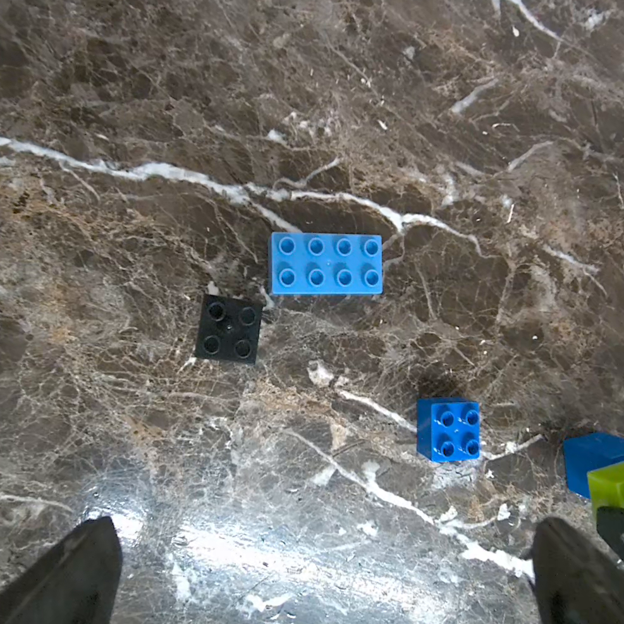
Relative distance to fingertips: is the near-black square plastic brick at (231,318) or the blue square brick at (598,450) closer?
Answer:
Go with the near-black square plastic brick.
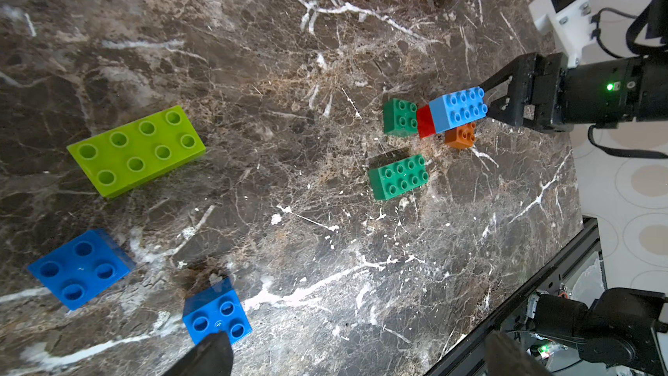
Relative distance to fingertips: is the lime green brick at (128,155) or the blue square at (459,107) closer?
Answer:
Go with the lime green brick.
